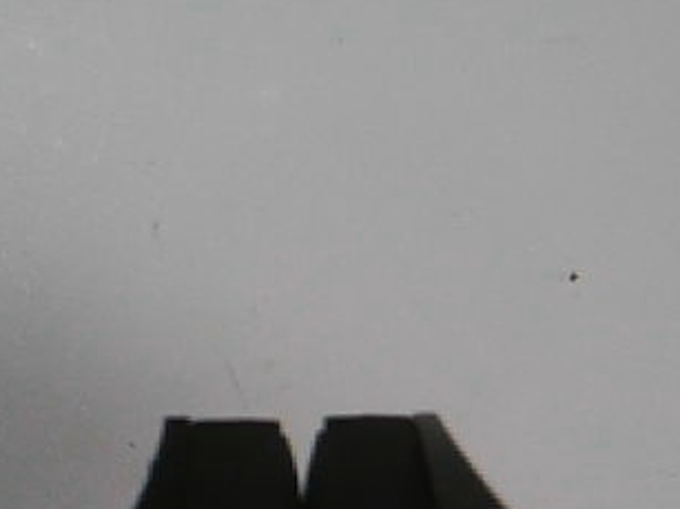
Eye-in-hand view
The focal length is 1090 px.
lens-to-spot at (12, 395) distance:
0.35 m
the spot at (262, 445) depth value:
0.10 m
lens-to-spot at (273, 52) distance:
0.41 m
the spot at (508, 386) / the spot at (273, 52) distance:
0.15 m
